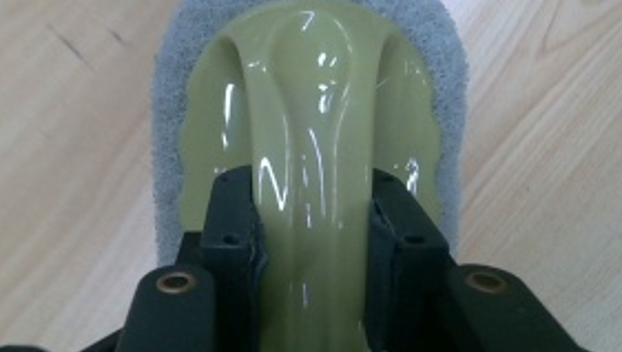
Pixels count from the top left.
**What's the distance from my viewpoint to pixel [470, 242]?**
About 21.5 cm.

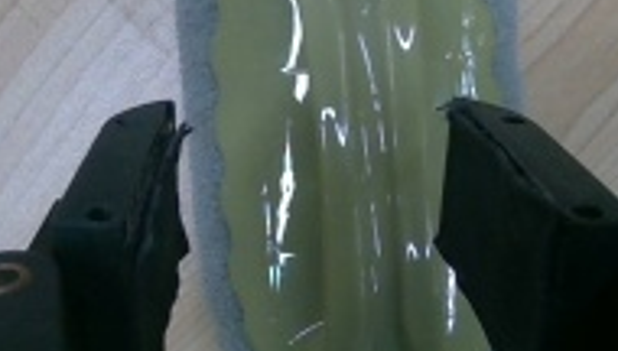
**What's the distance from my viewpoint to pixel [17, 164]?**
About 18.5 cm.

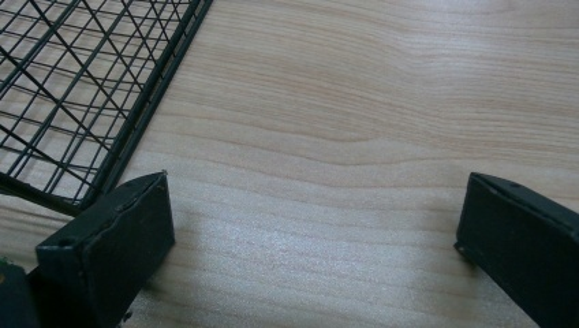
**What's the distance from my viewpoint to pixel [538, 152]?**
About 10.9 cm.

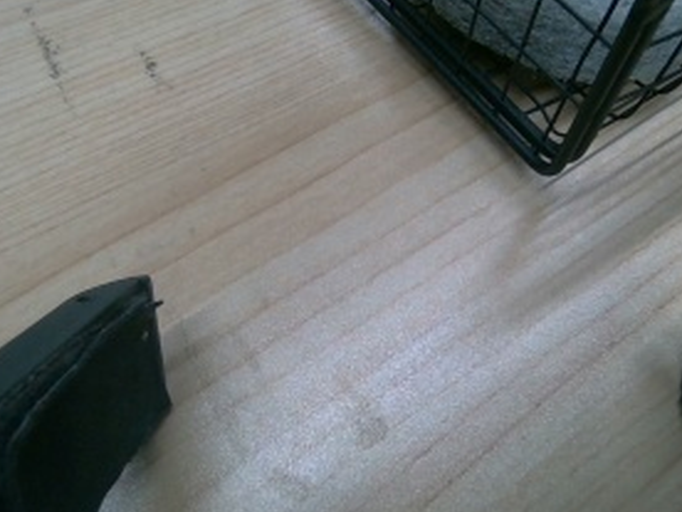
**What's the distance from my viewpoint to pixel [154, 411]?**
About 8.8 cm.

